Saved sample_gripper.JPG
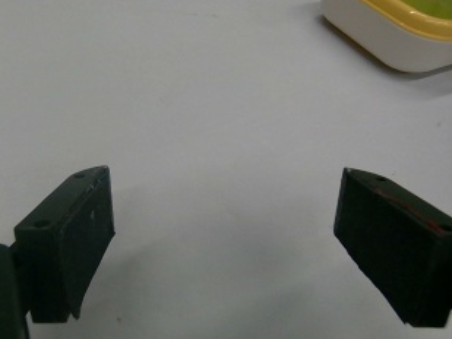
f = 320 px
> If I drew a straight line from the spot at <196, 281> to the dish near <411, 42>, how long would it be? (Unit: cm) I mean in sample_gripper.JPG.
25.3 centimetres
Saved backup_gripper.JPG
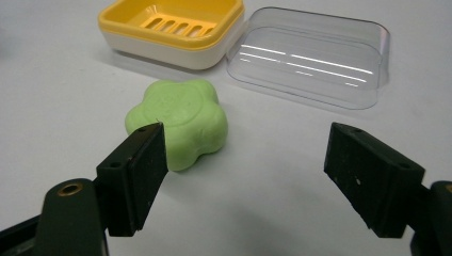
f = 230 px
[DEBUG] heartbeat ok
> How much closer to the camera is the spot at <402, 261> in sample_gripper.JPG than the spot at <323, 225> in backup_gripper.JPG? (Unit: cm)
4.7 centimetres
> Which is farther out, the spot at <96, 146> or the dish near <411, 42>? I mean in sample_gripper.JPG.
The dish near <411, 42>
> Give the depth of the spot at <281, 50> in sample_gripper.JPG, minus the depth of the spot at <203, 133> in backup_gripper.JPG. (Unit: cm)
15.5 centimetres
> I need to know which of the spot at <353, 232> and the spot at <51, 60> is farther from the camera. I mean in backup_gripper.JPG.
The spot at <51, 60>
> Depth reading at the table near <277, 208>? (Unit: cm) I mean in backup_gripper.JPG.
13.6 centimetres
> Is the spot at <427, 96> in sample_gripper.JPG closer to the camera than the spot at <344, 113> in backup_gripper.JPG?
No
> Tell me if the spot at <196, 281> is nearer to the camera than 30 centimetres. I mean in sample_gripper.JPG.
Yes
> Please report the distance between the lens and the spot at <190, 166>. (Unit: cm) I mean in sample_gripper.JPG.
19.1 centimetres
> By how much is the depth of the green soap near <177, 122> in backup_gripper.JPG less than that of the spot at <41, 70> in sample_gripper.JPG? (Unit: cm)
8.8 centimetres
